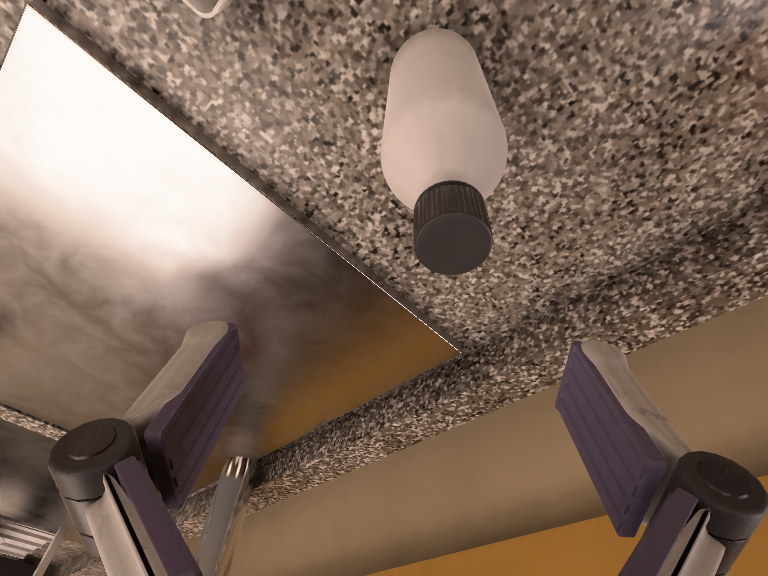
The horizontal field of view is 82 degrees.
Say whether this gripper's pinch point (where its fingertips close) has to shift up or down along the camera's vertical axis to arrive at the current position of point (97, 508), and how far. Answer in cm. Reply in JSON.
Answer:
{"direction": "down", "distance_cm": 1.8}

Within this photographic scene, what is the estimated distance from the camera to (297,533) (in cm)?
145.0

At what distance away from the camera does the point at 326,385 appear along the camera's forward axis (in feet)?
1.95

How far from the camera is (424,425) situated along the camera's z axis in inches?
23.00

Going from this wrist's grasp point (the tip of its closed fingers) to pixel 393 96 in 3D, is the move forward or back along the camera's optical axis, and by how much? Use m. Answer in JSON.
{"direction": "forward", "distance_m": 0.121}

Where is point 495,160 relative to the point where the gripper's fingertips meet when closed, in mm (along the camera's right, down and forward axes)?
(49, -85, 82)

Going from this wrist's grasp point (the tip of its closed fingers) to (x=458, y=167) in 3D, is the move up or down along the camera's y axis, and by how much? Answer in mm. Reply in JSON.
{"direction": "up", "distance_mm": 77}

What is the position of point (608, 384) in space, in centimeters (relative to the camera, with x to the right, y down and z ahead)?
(5.6, 2.4, 11.0)

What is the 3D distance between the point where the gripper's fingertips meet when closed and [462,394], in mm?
423

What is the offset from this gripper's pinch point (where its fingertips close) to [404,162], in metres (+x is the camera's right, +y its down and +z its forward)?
(0.005, -0.084, 0.080)

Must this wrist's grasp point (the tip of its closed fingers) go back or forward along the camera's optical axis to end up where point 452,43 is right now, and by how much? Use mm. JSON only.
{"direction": "forward", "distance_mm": 154}

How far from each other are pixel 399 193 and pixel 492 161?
0.05m

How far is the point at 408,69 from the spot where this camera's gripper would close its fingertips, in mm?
202

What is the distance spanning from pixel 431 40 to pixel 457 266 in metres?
0.19

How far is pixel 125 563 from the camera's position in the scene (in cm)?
7.4

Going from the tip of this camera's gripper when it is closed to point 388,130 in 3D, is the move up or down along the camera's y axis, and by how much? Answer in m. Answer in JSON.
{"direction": "up", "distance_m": 0.104}

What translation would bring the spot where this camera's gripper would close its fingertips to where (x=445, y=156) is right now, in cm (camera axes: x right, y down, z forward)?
(2.3, -8.3, 6.7)

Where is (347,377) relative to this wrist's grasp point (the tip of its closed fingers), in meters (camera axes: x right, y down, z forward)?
(-0.053, 0.094, 0.446)

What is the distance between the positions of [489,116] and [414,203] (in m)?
0.06

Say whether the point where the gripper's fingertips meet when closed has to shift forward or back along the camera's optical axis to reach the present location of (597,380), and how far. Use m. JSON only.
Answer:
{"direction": "back", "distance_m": 0.023}
